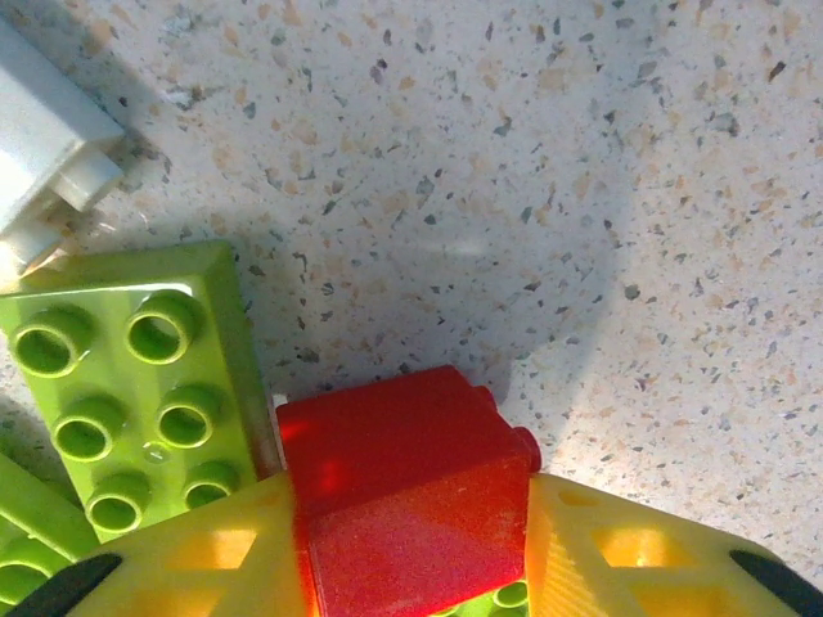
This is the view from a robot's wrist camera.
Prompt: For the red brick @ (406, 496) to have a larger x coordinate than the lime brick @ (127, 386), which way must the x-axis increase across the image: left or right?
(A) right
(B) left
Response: (A) right

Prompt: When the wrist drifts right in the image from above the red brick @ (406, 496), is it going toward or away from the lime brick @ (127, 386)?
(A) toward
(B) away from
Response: (B) away from

